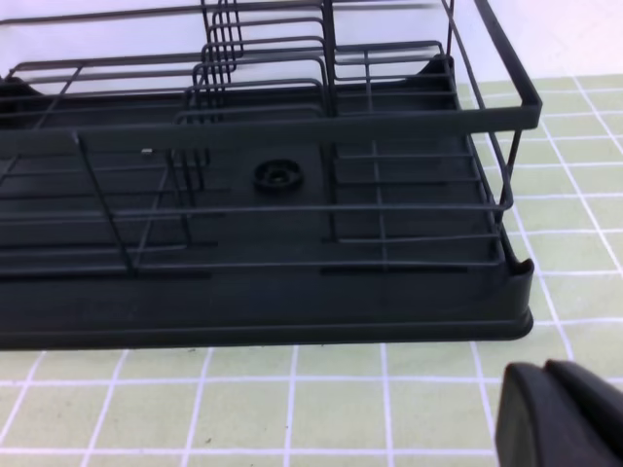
<question>Any idea how far the shelf at x=264, y=195 is from the spot at pixel x=106, y=269? Reply in plain English.</question>
<answer>About 12.0 cm apart.</answer>
<question>From this vantage point, how far off is the shelf at x=264, y=195? Reply in plain English.</question>
<answer>Depth: 41.6 cm.</answer>
<question>What's nearer the camera in this picture, the spot at pixel x=298, y=404 or the spot at pixel x=18, y=94? Reply in plain English.</question>
<answer>The spot at pixel x=298, y=404, it seems.</answer>
<question>I'm trying to tell which is farther from the camera, the spot at pixel x=146, y=190 or the spot at pixel x=106, y=269. Reply in plain English.</question>
<answer>The spot at pixel x=146, y=190 is more distant.</answer>
<question>Tell me the distance between the spot at pixel x=146, y=190 and the spot at pixel x=298, y=404. Reply in plain English.</question>
<answer>Roughly 21.2 cm.</answer>
<question>Tell me the distance between the camera and the spot at pixel x=519, y=187. Reply in plain English.</question>
<answer>Maybe 41.7 cm.</answer>
